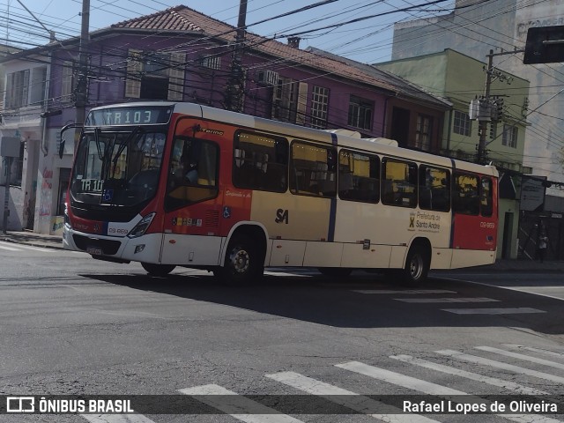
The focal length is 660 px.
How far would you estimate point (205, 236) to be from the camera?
482 inches

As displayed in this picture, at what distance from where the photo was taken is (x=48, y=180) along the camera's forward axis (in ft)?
99.7

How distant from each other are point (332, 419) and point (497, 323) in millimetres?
7537

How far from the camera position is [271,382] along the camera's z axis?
6297 mm

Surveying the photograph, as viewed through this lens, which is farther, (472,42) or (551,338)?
(472,42)

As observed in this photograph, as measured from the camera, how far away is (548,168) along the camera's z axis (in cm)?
5025

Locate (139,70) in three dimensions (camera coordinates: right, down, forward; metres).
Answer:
(-5.36, -5.29, 25.00)

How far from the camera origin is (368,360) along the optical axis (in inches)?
301

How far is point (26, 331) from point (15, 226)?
27.3 meters

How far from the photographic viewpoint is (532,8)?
46.6 m

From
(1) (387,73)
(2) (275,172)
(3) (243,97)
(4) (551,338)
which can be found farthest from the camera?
(1) (387,73)

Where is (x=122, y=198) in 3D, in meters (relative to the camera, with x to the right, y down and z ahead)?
(-2.87, -0.23, 11.99)

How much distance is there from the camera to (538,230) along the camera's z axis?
139 feet

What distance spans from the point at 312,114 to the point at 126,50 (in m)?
8.65

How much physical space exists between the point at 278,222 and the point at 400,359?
5953mm

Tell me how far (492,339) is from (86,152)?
8.20m

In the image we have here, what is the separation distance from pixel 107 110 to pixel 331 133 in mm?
4847

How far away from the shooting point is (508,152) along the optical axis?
40625mm

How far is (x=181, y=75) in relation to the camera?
26312 mm

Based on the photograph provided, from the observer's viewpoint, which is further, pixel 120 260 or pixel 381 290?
pixel 381 290

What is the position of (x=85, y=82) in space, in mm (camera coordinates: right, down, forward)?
(-6777, -4462, 22953)

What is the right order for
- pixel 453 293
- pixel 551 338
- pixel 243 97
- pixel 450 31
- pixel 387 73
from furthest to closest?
pixel 450 31
pixel 387 73
pixel 243 97
pixel 453 293
pixel 551 338
